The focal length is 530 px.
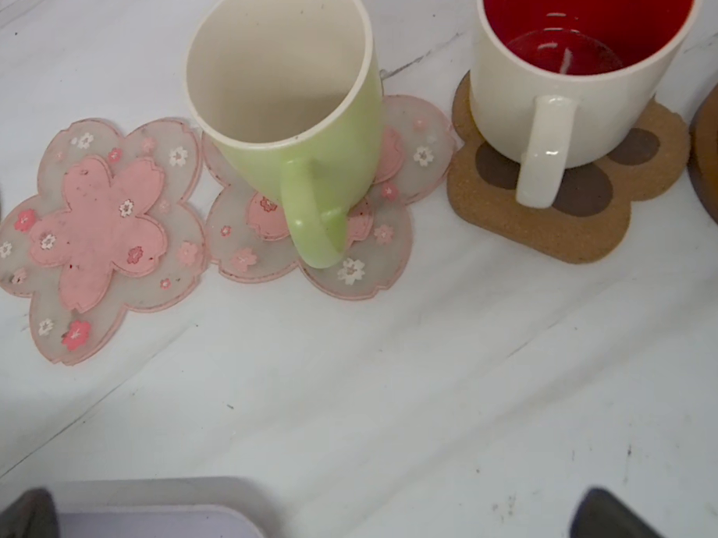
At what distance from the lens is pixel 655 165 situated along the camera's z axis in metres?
0.273

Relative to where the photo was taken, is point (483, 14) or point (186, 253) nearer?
point (483, 14)

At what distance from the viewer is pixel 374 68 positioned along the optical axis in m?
0.206

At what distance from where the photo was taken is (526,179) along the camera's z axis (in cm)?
22.6

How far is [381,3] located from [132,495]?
1.015 ft

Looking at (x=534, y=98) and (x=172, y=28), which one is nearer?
(x=534, y=98)

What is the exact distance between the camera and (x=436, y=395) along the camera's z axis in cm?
26.6

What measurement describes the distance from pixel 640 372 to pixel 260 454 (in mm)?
184

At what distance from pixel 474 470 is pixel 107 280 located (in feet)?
0.742

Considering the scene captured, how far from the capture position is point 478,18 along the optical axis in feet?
0.715

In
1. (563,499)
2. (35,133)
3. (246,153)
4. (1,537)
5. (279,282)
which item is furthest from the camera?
(35,133)

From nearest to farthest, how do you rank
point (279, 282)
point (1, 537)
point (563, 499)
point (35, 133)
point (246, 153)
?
point (1, 537)
point (246, 153)
point (563, 499)
point (279, 282)
point (35, 133)

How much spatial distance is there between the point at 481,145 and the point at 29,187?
29.4 centimetres

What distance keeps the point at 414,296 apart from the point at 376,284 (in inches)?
0.82

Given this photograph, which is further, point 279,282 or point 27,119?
point 27,119

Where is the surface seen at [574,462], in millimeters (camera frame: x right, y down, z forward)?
(94, 79, 252)

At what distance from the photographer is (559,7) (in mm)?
265

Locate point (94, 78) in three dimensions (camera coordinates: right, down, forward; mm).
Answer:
(-191, -129, 352)

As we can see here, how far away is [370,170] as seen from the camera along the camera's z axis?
254 mm

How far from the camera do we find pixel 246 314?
0.952 feet

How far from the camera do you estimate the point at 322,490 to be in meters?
0.262

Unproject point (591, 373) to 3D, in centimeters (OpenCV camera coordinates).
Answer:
(10.6, 4.4, 26.0)

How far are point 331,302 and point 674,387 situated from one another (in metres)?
0.162
